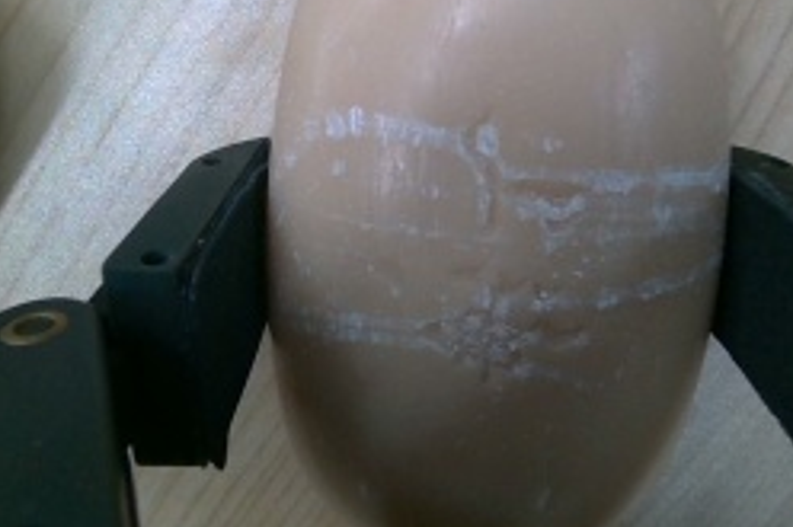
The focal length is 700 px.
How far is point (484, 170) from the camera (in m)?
0.068
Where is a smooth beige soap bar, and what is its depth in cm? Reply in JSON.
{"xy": [503, 84], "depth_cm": 6.7}
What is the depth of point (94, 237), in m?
0.106
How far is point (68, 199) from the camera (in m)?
0.105
